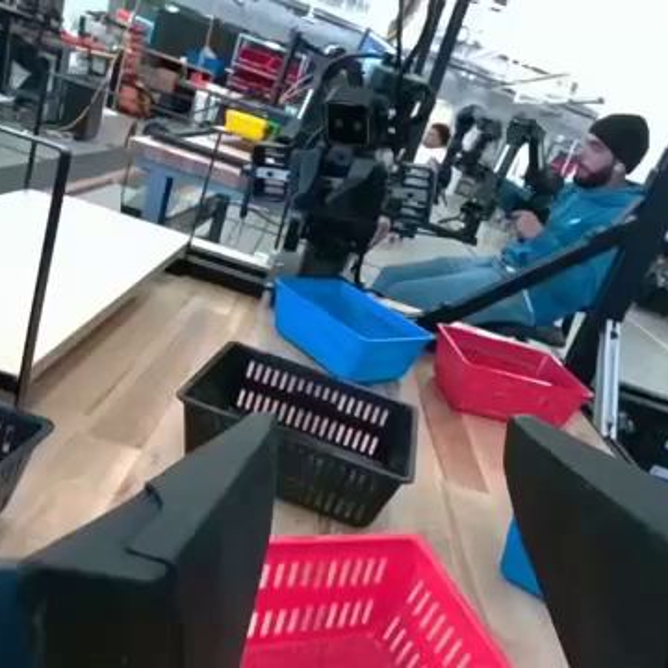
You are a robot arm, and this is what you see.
Input: For the fingertips to meet the red basket at x=362, y=594, what sideways, vertical and forward/back shift is required in millimetres? Count right and down and forward as positive.
Output: -3, 176, 152
